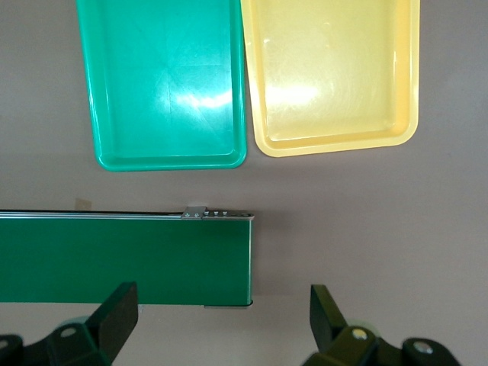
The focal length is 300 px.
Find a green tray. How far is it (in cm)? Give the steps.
Location: (165, 59)
Opposite edges: (88, 86), (243, 81)
Apparent size = √((243 − 88)² + (86 − 81)²) = 155 px
Real size ≈ 25.0 cm
Depth = focal length × real size / apparent size = 300 × 25.0 / 155 = 48.4 cm
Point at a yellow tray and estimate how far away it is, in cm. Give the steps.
Location: (332, 64)
Opposite edges: (249, 78), (418, 78)
Apparent size = 418 − 249 = 169 px
Real size ≈ 26.4 cm
Depth = focal length × real size / apparent size = 300 × 26.4 / 169 = 46.9 cm
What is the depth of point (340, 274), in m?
0.556
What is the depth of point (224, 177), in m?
0.520
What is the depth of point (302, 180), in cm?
52.0
